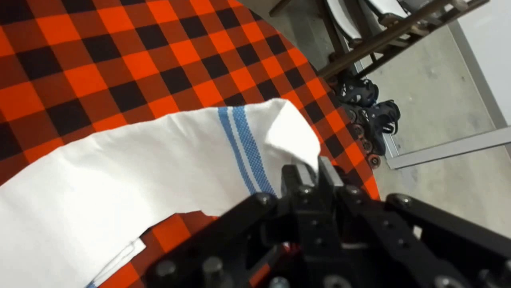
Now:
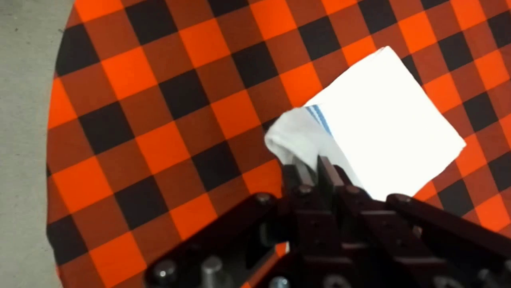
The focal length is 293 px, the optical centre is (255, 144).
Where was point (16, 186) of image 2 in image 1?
out of view
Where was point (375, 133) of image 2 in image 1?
[61, 236]
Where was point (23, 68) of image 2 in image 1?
out of view
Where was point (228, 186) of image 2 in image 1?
out of view
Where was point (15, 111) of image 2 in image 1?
out of view
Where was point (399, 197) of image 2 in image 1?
on the gripper
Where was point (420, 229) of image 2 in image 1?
on the gripper
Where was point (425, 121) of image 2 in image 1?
[122, 214]
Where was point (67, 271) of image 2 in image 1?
out of view
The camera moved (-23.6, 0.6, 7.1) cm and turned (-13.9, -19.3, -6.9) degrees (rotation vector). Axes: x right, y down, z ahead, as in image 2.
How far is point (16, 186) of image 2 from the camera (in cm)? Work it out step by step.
Match in image 1: out of view, so can't triangulate
Estimated depth ≈ 92.1 cm
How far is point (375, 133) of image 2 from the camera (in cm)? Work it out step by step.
Match in image 1: (61, 236)
Lens distortion: small
Without the rotation = (61, 236) rotated by (13.9, 19.3, 6.9) degrees = (181, 140)
Shift in x = 181 − 375 = -194 px
Pixels from centre = 181 − 255 = -74 px
Depth = (focal length × move right − pixels from centre × move ahead) / shift = (293 × (-23.6) − (-74) × 7.1) / (-194) = (-6914.8 − (-525.4)) / (-194) = -6389.4 / (-194) = 32.9 cm
